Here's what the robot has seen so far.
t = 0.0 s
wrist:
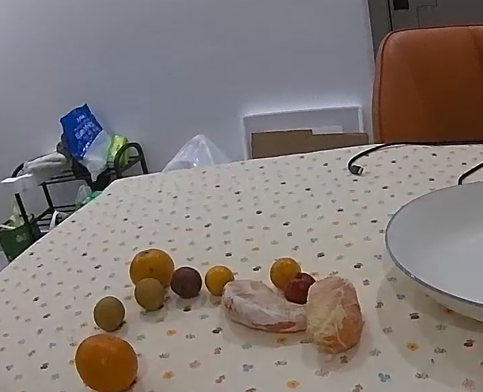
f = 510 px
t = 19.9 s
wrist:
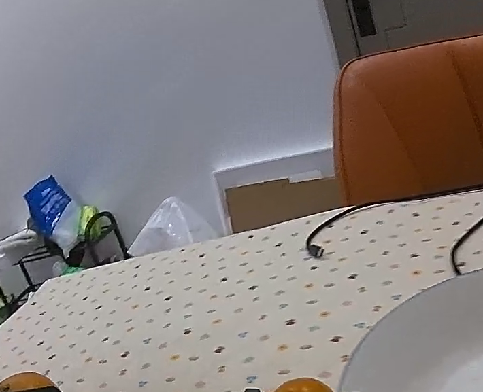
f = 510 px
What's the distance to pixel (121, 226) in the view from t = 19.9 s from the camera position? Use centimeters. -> roughly 205.7 cm
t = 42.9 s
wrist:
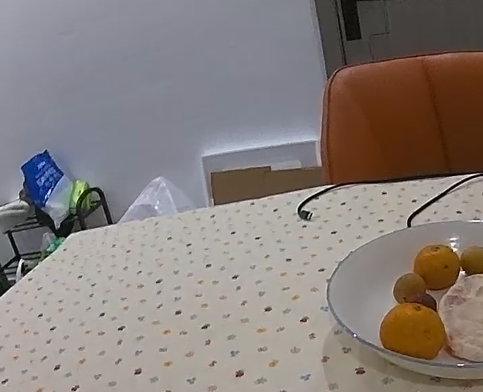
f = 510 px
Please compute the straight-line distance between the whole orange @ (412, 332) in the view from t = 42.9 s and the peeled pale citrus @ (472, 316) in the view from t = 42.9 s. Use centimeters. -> roughly 5.4 cm
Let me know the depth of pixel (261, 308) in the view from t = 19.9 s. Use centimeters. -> roughly 40.5 cm
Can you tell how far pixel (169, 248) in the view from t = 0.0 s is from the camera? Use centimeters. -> roughly 52.0 cm
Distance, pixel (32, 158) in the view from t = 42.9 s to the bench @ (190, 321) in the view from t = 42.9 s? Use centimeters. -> roughly 178.8 cm
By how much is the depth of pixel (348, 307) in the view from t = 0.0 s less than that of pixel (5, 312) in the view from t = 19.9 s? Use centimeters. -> 179.7 cm
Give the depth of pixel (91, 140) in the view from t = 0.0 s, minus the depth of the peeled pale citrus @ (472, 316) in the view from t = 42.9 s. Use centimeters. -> 177.3 cm
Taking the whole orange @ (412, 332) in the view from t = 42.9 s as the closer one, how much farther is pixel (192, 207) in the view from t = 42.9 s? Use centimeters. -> roughly 166.9 cm
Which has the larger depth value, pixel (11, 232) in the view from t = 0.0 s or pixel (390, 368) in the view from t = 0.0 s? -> pixel (11, 232) in the view from t = 0.0 s
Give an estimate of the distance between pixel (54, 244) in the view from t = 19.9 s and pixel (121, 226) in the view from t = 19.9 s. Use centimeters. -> roughly 29.0 cm
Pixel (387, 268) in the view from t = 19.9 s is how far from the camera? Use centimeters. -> roughly 40.2 cm
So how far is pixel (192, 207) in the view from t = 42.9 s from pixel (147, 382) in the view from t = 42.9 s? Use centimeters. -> roughly 160.4 cm
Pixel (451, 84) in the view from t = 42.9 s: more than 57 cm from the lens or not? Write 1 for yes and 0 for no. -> 1
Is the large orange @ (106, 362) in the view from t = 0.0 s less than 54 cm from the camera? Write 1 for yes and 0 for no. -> 1
